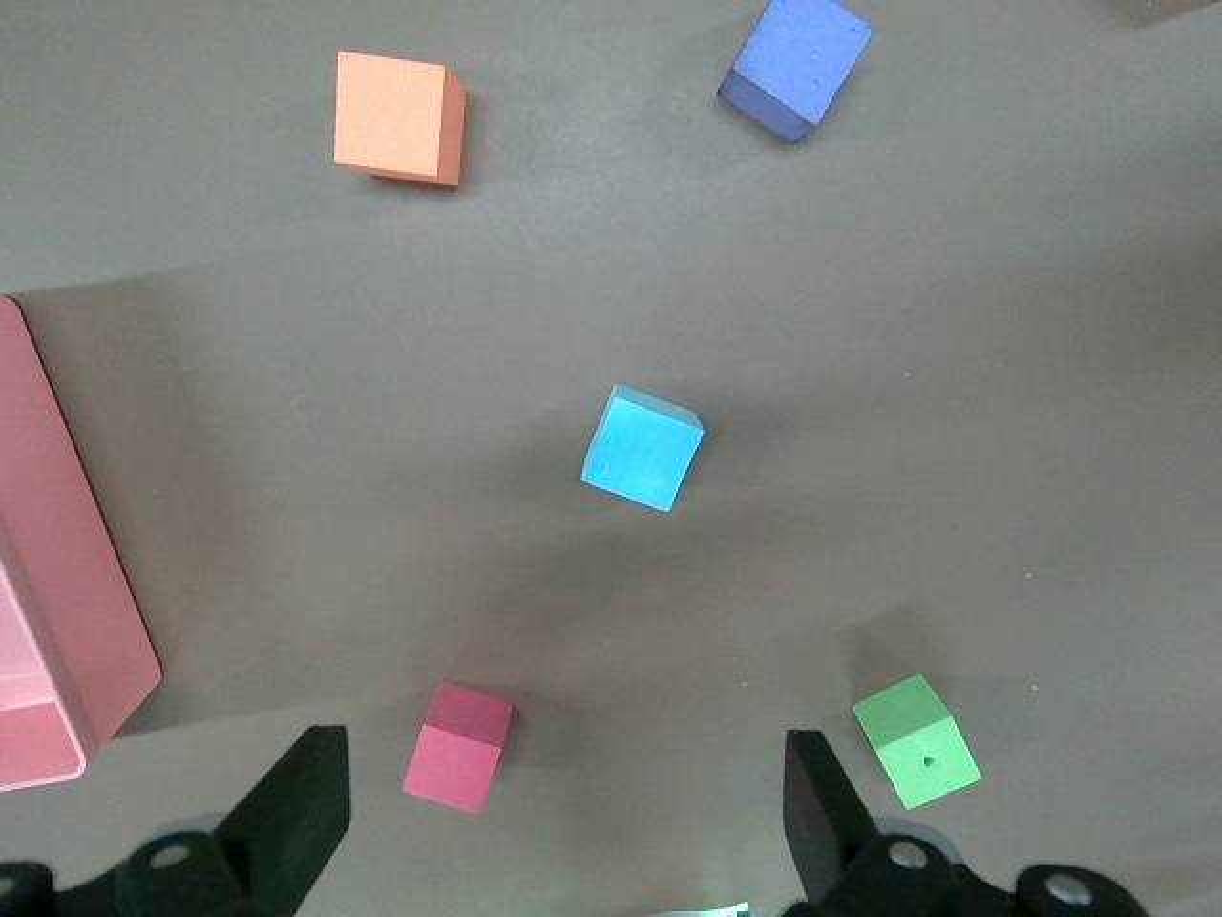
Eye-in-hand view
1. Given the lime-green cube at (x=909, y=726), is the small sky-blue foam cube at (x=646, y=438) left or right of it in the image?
Left
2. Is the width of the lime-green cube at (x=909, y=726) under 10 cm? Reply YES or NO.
YES
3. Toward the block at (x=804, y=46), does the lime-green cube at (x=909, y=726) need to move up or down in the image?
Up
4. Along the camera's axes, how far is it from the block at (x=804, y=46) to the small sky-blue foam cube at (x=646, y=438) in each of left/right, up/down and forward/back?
Left: 8.7 cm, then down: 21.8 cm, then forward: 5.7 cm
